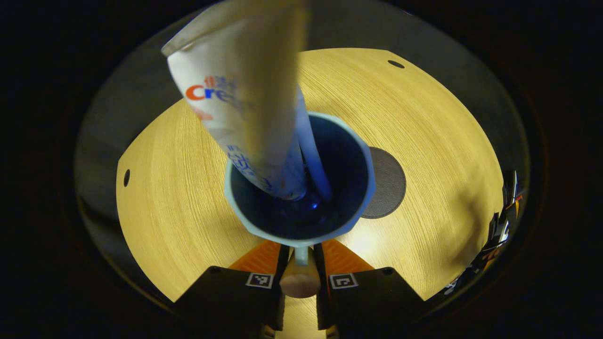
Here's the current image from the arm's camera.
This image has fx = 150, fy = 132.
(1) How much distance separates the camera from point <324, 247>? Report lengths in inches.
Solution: Roughly 4.1 inches.
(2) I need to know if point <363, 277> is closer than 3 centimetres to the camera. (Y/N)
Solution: N.
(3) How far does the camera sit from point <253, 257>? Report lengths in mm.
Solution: Roughly 88 millimetres.
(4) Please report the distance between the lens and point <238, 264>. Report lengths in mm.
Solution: Roughly 77 millimetres.
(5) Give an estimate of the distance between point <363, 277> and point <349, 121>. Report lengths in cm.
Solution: Roughly 26.9 centimetres.
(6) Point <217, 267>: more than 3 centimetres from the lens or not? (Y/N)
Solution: Y.
